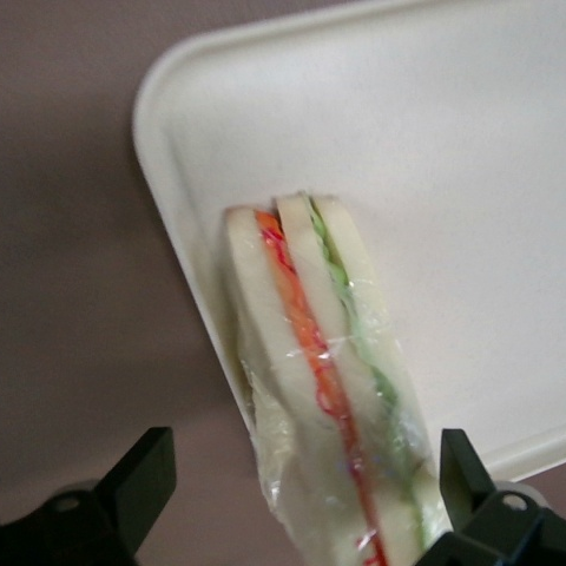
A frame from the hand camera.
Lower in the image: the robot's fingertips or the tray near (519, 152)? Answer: the robot's fingertips
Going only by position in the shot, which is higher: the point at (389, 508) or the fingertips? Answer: the fingertips
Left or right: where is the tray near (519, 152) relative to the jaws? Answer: right
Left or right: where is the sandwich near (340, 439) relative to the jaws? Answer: right
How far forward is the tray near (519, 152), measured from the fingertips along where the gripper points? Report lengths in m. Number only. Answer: 0.062
